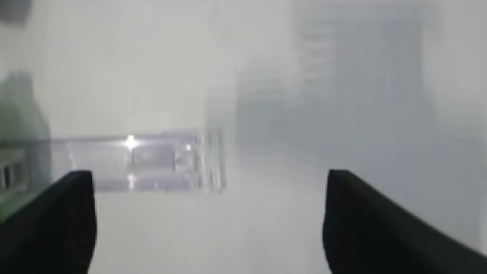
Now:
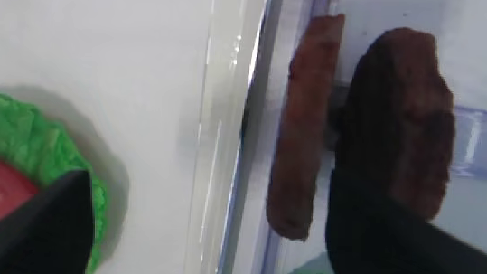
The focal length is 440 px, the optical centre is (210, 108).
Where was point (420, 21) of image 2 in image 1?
out of view
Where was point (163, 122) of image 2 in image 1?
out of view
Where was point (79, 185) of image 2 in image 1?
on the gripper
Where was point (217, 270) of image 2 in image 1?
out of view
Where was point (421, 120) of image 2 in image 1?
out of view
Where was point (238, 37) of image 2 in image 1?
out of view
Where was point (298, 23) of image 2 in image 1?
out of view
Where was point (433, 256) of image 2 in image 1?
on the gripper
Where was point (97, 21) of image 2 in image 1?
out of view
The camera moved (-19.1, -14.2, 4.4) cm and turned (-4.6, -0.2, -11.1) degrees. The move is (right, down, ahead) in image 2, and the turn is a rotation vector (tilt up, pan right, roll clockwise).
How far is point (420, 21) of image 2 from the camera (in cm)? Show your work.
In image 1: out of view, so can't triangulate
Depth ≈ 21.6 cm
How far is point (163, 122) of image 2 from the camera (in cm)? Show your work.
In image 1: out of view, so can't triangulate
Depth ≈ 23.4 cm
